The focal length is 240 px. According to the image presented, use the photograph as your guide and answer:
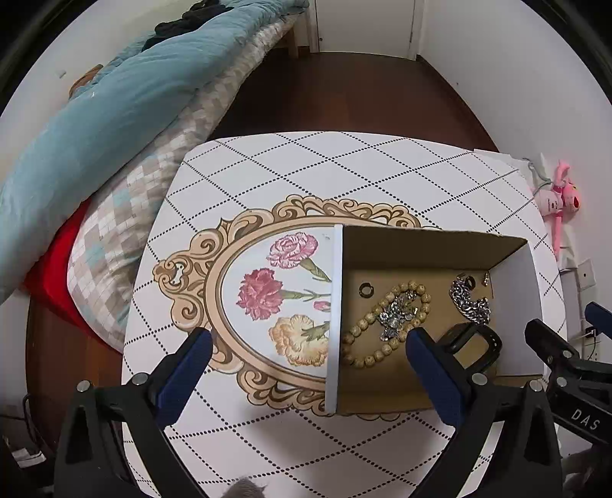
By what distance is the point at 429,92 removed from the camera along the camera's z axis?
1.091 m

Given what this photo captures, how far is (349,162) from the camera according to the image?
0.268 metres

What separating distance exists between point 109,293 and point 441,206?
1.417 feet

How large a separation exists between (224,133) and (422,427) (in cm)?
124.4

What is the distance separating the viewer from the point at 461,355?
0.171m

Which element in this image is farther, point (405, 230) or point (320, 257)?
point (320, 257)

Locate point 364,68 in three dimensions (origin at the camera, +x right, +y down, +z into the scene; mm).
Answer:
(411, -1385, 1239)

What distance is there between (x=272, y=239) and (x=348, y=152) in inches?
5.96

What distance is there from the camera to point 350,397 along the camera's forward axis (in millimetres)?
155

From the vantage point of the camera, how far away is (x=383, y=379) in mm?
173

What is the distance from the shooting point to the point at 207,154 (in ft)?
0.977

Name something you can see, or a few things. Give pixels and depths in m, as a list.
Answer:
- table [344, 171]: 0.262 m

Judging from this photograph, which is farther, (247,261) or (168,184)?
(168,184)

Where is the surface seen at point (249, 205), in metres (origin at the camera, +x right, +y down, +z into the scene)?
(-0.065, -0.062, 0.253)

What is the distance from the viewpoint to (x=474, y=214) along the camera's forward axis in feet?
0.752

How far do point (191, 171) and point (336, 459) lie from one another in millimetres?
381

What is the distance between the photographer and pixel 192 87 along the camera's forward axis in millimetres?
318

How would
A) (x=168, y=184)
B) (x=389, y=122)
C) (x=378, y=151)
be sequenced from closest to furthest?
(x=378, y=151)
(x=168, y=184)
(x=389, y=122)
